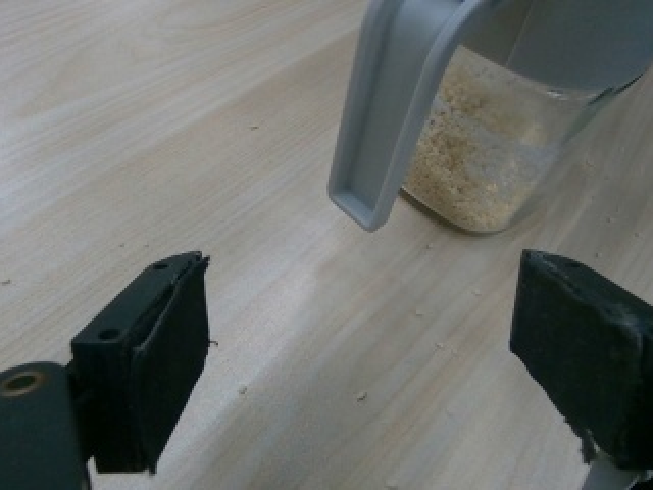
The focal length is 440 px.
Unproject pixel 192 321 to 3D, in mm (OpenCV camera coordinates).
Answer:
(-27, 15, 88)

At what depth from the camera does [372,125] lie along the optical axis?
0.121 m

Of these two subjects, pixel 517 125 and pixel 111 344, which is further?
pixel 517 125

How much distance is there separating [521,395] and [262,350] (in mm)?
83

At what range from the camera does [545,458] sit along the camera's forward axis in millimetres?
129

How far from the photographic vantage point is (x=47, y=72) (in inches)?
7.99

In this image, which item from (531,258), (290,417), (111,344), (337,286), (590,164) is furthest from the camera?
(590,164)

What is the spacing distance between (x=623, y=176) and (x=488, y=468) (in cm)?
15.0

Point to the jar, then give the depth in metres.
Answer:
[480,162], 0.144 metres

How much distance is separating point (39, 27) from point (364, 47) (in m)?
0.201

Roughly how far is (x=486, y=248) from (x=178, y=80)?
0.518 feet

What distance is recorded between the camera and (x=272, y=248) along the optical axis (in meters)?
0.161

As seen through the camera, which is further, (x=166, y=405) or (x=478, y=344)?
(x=478, y=344)

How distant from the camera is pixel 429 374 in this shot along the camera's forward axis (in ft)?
0.459

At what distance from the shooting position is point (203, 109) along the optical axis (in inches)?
7.82

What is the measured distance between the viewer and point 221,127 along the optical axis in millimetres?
193

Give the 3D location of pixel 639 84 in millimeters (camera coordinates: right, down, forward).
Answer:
(175, -90, 245)

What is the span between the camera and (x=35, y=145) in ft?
0.581
